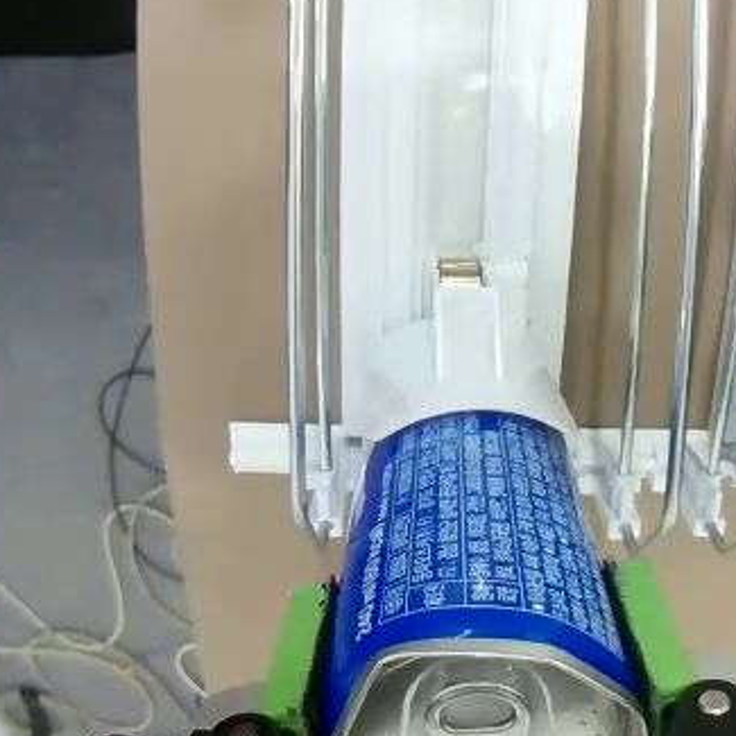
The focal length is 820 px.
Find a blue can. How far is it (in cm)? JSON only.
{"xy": [472, 560], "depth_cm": 12.5}
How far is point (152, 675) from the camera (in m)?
1.449
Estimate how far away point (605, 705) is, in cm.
11.5
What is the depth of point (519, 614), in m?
0.115
